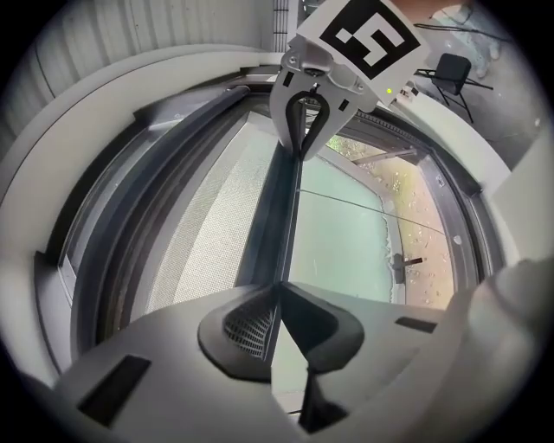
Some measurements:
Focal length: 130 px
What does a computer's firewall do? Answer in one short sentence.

It filters network traffic to block unwanted connections.

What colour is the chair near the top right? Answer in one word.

Black

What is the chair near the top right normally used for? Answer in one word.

Sitting

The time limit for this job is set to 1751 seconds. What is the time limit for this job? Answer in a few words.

1751 seconds

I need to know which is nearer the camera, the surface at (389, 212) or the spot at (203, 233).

spot at (203, 233)

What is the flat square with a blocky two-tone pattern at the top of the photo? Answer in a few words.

A fiducial marker

